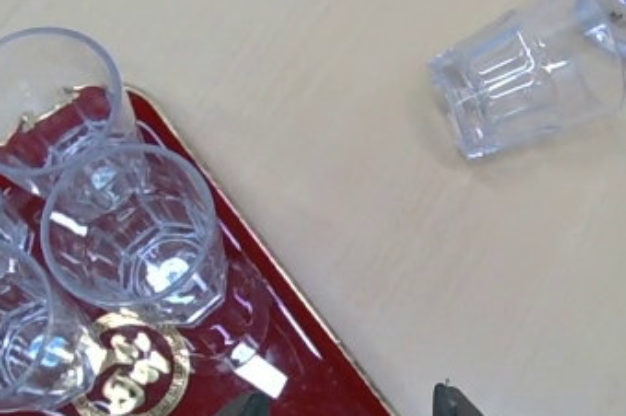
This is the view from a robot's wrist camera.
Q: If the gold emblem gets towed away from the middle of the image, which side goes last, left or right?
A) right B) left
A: A
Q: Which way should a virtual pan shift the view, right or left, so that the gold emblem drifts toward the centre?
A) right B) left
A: B
